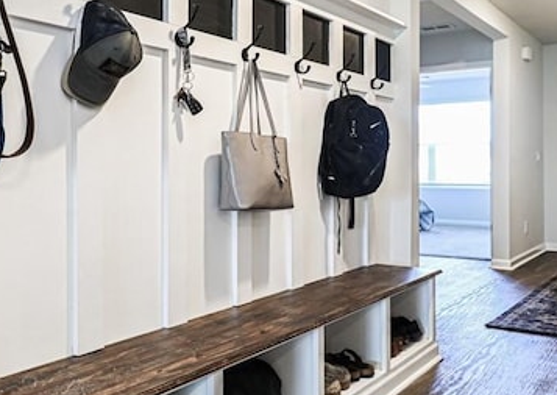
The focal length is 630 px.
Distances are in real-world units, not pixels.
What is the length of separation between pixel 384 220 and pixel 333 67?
90 centimetres

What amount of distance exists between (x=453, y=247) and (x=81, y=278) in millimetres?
6099

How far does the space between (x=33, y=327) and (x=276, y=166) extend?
1032 millimetres

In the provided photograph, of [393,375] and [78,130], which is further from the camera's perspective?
[393,375]

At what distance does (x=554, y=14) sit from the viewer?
5.46m

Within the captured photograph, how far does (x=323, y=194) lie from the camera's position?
2.82m

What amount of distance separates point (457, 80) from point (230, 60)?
8.46 m

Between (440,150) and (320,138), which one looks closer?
(320,138)

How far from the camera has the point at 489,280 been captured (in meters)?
5.15

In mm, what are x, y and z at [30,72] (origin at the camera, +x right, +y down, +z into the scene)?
(-627, -317, 1620)

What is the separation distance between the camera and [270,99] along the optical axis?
8.12 feet

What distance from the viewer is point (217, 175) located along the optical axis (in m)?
2.21

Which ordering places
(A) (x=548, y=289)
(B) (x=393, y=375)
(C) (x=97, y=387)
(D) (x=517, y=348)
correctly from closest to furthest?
1. (C) (x=97, y=387)
2. (B) (x=393, y=375)
3. (D) (x=517, y=348)
4. (A) (x=548, y=289)

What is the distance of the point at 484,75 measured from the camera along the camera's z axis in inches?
366

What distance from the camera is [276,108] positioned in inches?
98.7

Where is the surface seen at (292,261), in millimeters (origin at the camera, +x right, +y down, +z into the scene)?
(60, 263, 2588)

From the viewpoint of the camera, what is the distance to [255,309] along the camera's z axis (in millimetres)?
2256

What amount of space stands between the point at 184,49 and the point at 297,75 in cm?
69

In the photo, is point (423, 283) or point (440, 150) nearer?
point (423, 283)

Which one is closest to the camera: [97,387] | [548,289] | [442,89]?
[97,387]

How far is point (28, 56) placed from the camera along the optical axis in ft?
5.30

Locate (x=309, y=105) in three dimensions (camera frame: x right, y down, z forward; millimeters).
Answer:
(137, -399, 2717)

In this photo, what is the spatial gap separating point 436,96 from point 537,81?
3.70m
